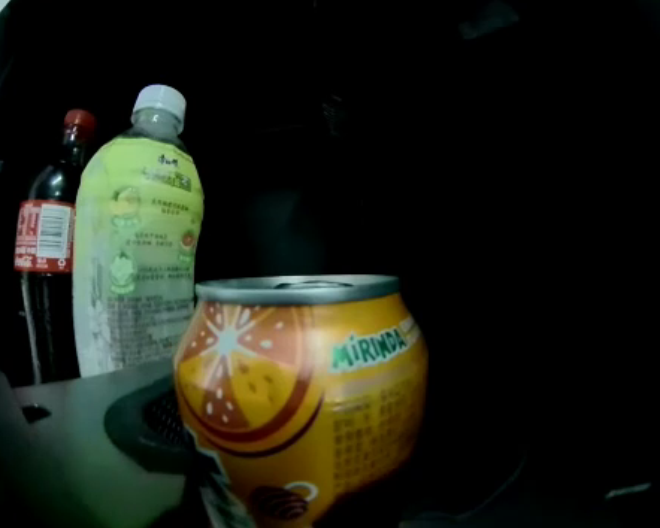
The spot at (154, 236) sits 76 mm from the camera.
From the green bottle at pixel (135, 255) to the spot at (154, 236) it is 11 mm.
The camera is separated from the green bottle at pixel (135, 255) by 71 mm.
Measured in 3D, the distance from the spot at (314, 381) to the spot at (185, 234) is 83 mm.
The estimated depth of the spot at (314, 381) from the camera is 57 mm.
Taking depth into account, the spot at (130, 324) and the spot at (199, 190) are 69 mm apart.
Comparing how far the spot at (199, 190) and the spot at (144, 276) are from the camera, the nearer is the spot at (144, 276).
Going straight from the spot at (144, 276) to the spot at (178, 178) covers 46 mm.
